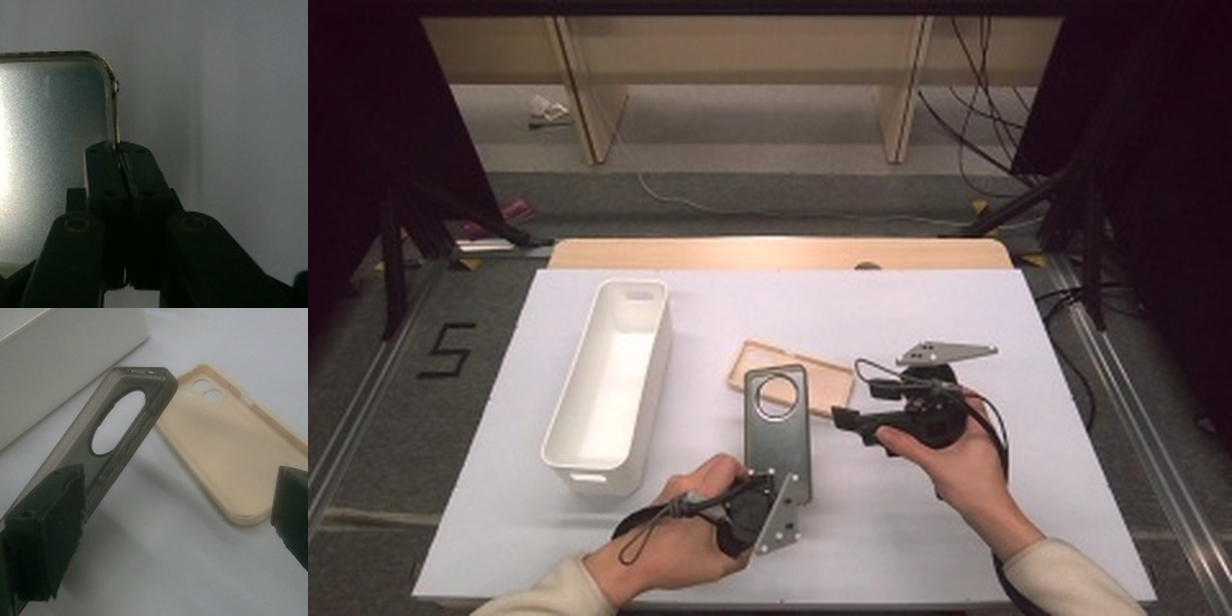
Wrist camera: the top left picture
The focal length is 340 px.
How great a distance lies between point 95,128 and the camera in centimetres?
9.0

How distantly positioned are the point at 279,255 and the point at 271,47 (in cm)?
8.2

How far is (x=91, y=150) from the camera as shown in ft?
0.29

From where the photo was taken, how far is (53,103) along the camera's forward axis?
0.09m

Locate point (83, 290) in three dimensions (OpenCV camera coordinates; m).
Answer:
(-0.011, 0.021, 0.051)

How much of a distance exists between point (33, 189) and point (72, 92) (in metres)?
0.03

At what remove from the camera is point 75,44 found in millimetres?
169

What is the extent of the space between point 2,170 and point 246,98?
10.1 centimetres

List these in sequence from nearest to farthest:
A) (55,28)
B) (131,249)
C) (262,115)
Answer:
(131,249) < (262,115) < (55,28)

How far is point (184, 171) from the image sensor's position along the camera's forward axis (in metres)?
0.15

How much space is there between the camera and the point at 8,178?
0.09 metres

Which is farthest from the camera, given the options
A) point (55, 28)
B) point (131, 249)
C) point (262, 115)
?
point (55, 28)

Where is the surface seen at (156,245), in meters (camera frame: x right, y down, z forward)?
(0.000, 0.020, 0.076)

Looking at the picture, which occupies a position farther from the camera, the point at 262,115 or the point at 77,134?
the point at 262,115

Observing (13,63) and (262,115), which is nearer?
(13,63)

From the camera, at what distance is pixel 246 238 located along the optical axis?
0.14 metres

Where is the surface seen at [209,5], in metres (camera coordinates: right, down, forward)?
(0.024, -0.067, 0.157)

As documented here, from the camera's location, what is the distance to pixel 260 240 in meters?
0.14

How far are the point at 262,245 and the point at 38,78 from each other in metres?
0.10

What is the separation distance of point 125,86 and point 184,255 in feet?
0.36

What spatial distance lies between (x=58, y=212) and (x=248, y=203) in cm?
7.8

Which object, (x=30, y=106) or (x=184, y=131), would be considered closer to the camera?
(x=30, y=106)

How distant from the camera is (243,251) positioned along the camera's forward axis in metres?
0.07
